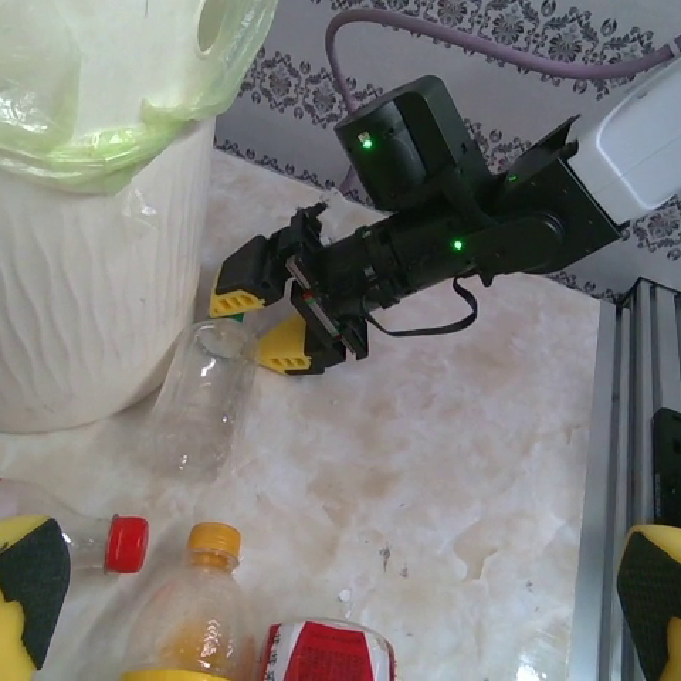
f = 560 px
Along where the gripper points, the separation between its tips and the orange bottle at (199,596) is 0.14 meters.
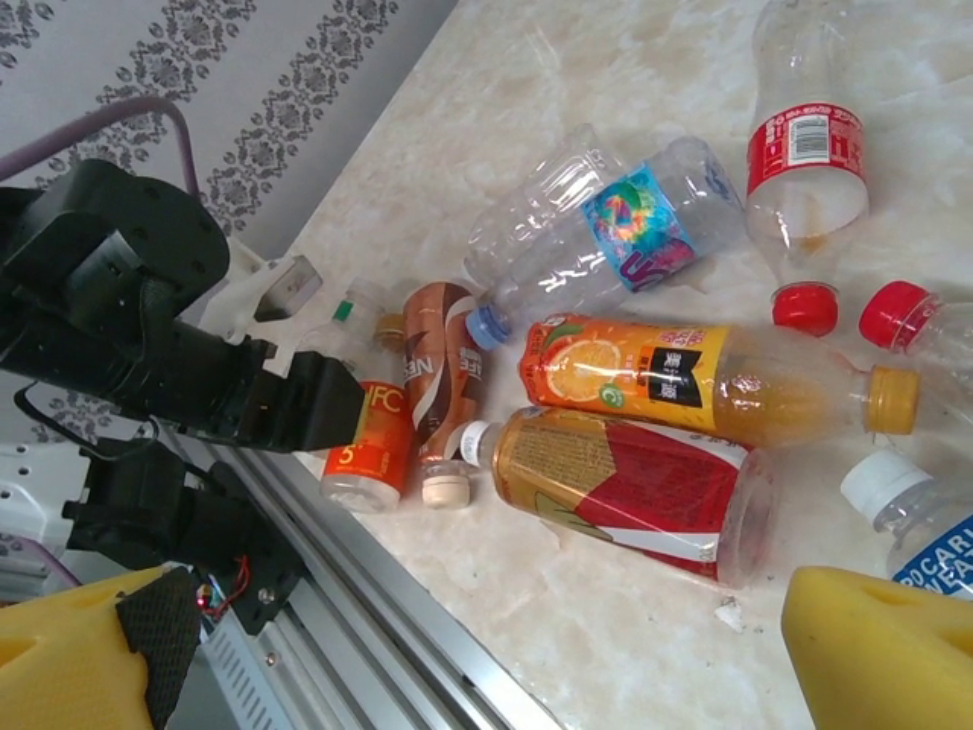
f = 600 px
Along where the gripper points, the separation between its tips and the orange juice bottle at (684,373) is 0.20 meters.
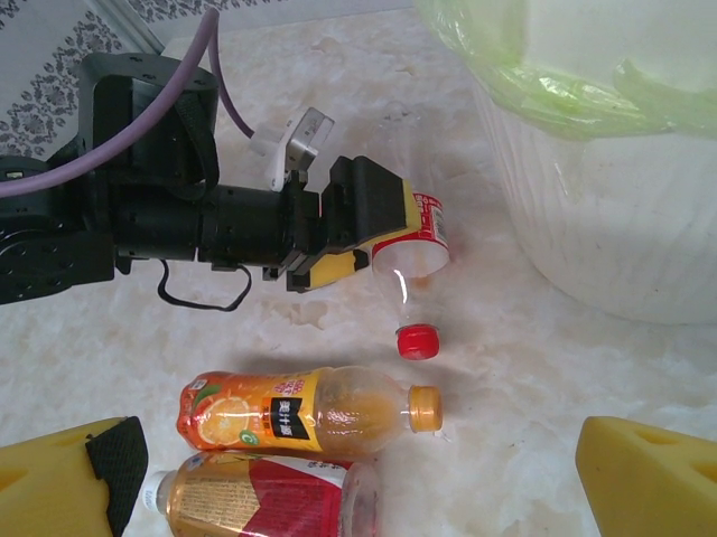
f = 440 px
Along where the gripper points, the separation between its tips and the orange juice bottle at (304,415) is 0.16 meters.
